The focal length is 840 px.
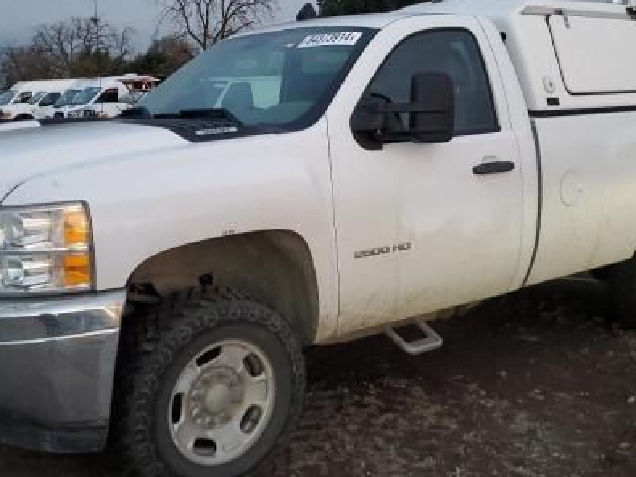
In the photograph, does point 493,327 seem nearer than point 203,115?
No

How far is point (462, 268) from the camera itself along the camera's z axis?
4176 mm

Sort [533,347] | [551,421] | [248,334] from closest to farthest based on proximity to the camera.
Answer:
[248,334] < [551,421] < [533,347]

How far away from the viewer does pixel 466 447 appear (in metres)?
4.01

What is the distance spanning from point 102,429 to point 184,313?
21.0 inches

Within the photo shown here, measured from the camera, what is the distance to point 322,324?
376 centimetres

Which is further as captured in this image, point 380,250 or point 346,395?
point 346,395

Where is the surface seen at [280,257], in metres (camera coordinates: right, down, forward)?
(-0.17, 0.08, 3.76)

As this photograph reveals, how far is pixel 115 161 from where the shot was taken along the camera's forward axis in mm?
3139

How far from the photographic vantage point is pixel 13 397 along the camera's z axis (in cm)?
301

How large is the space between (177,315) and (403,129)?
132 centimetres

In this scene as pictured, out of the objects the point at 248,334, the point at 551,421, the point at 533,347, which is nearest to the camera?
the point at 248,334

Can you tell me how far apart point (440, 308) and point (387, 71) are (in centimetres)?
121

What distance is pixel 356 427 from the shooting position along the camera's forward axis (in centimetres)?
422

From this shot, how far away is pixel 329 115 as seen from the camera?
3.68 metres

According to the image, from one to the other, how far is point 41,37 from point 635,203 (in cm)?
8103

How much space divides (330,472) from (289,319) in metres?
0.71

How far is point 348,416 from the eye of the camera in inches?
172

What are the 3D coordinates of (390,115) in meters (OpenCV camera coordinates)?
(0.32, -0.55, 3.78)

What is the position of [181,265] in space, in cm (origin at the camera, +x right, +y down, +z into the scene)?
(-58, 11, 356)

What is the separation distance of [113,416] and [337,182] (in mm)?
1337

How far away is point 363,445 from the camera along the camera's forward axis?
4.02 m
